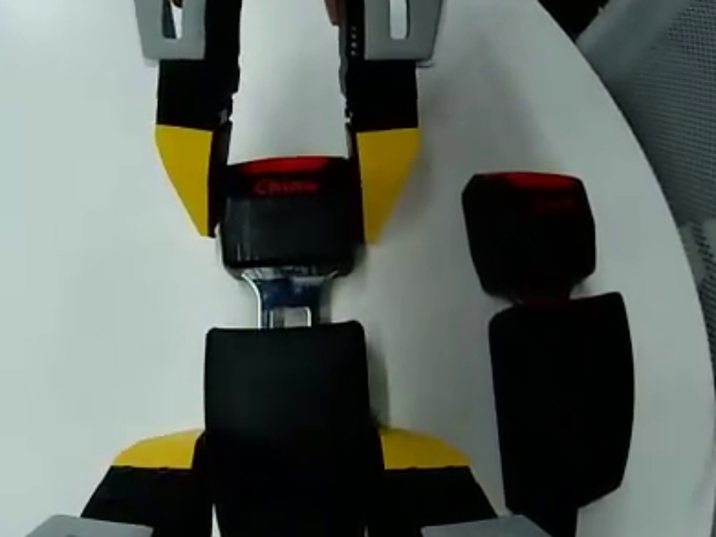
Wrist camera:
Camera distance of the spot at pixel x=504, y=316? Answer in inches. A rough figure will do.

About 5 in

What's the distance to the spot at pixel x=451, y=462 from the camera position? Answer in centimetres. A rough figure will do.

About 9 cm

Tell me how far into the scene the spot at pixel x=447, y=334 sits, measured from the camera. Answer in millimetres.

About 150 mm

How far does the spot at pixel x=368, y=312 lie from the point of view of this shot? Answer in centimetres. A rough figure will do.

About 15 cm

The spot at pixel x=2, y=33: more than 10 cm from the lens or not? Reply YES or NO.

YES

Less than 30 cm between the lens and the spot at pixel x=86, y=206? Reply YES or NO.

YES

